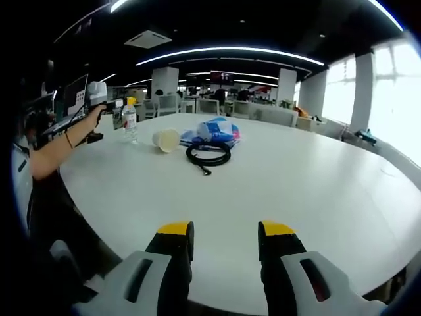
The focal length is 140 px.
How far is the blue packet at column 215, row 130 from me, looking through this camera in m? 0.48
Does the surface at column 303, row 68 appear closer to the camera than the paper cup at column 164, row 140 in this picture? No.
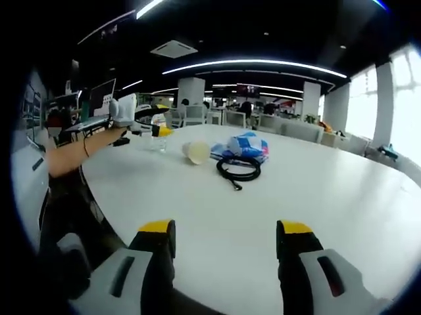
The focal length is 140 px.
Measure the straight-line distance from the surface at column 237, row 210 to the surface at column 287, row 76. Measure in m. 6.06
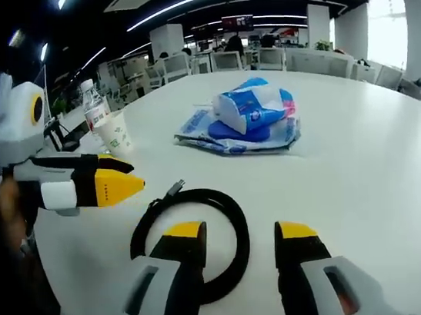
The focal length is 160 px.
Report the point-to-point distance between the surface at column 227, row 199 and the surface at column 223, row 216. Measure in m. 0.02
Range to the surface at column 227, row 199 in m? 0.18
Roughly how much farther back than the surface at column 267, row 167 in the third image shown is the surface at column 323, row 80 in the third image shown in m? 0.36
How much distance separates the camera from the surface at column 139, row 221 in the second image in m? 0.19
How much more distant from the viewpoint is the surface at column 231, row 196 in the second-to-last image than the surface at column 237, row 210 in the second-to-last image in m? 0.04
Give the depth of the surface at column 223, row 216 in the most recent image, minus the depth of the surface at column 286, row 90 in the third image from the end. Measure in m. -4.37
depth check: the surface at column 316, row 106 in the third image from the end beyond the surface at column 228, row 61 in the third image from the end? No.
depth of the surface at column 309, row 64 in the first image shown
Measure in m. 3.37
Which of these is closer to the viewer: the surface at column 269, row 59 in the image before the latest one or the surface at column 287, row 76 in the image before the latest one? surface at column 269, row 59 in the image before the latest one
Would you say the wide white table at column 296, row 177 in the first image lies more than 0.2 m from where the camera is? Yes.
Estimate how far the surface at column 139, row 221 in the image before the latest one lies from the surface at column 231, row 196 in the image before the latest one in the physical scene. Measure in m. 0.19
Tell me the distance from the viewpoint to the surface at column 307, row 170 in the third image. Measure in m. 0.19
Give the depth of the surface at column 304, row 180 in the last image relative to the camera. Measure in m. 0.18
